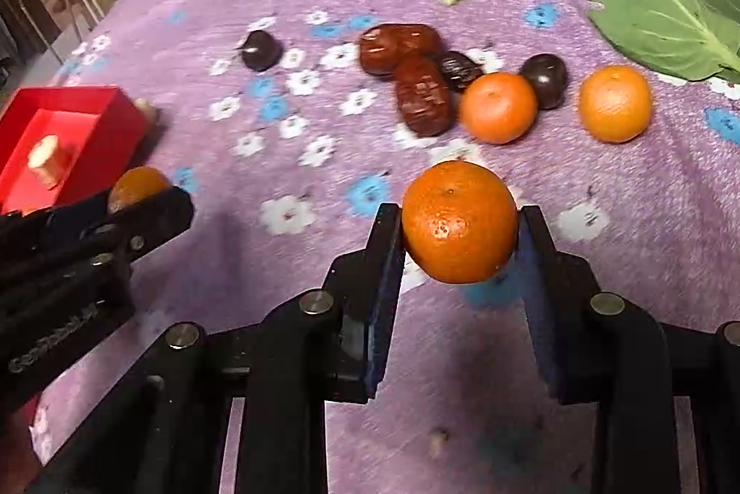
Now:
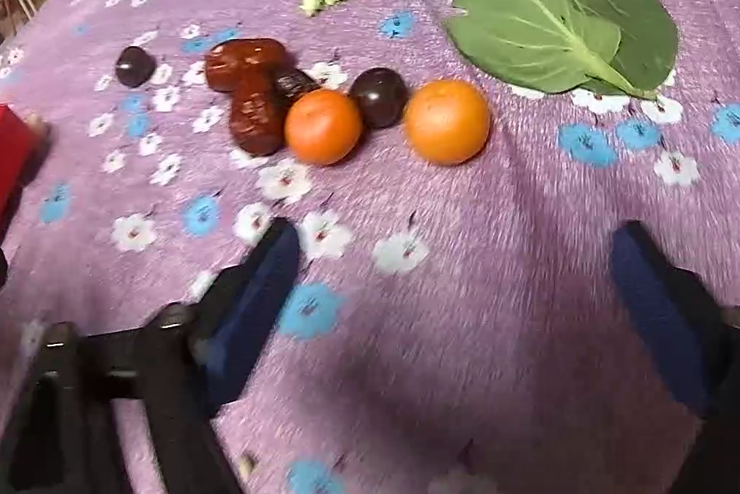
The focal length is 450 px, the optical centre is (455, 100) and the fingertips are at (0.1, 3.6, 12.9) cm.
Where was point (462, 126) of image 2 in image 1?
[636, 107]
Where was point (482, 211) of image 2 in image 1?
[653, 183]
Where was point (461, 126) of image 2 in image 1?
[635, 108]
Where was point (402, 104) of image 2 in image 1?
[565, 88]
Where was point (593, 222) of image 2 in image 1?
out of view
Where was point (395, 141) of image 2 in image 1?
[562, 122]
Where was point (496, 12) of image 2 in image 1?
[636, 6]
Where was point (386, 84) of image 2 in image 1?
[555, 69]
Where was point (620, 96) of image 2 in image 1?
out of view
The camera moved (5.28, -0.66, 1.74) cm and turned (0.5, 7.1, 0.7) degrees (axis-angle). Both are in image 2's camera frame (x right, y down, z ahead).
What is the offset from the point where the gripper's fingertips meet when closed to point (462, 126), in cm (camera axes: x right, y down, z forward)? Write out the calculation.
In image 1: (636, 107)
Lens distortion: too large to triangulate
Depth: about 17.5 cm
Right of the camera = (x - centre x) * depth / focal length = (462 - 455) * 17.5 / 450 = 0.3 cm
Down from the camera = (y - centre y) * depth / focal length = (126 - 100) * 17.5 / 450 = 1.0 cm
Offset = (right, down, depth) - fingertips = (0.3, 1.0, 17.5) - (0.1, 3.6, 12.9) = (0.2, -2.6, 4.6) cm
Is that point where the fingertips would close? no
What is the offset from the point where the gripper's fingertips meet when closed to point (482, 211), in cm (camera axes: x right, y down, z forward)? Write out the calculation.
In image 1: (653, 183)
Lens distortion: too large to triangulate
Depth: about 17.2 cm
Right of the camera = (x - centre x) * depth / focal length = (482 - 455) * 17.2 / 450 = 1.0 cm
Down from the camera = (y - centre y) * depth / focal length = (211 - 100) * 17.2 / 450 = 4.2 cm
Offset = (right, down, depth) - fingertips = (1.0, 4.2, 17.2) - (0.1, 3.6, 12.9) = (0.9, 0.6, 4.3) cm
Is that point where the fingertips would close? no
